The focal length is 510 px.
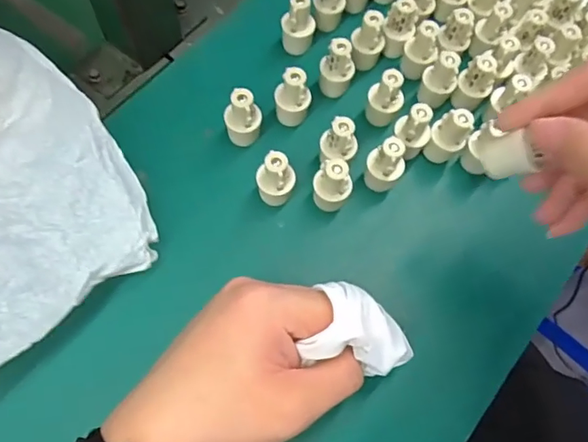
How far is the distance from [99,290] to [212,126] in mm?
134

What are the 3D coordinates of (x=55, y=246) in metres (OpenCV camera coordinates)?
(-0.132, 0.014, 0.281)

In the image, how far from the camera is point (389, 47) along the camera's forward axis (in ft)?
1.234

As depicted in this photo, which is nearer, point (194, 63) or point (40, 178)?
point (40, 178)

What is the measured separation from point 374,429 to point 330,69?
0.760 feet

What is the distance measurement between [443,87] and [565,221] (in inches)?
5.45

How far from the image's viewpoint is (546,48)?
13.65 inches

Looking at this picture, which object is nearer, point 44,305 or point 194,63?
point 44,305

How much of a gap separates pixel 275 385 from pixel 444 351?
0.128 m

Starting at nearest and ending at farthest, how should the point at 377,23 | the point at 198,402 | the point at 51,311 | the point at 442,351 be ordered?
the point at 198,402
the point at 51,311
the point at 442,351
the point at 377,23

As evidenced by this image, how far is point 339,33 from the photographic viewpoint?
1.294ft

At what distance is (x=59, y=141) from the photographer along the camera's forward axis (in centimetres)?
28.6

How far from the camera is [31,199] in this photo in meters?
0.284

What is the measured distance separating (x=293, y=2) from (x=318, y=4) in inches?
1.31

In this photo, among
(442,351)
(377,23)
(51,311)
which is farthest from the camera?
(377,23)

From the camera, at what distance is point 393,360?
25.2 centimetres

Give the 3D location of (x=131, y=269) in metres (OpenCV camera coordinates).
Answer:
(-0.092, 0.027, 0.286)

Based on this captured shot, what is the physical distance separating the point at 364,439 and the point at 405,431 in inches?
0.94

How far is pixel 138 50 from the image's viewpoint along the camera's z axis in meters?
0.359

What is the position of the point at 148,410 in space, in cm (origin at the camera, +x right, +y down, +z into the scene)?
(-6.6, 8.6, 23.1)

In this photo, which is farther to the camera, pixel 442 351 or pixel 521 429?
pixel 521 429

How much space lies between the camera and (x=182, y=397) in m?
0.228

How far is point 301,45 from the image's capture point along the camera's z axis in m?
0.379
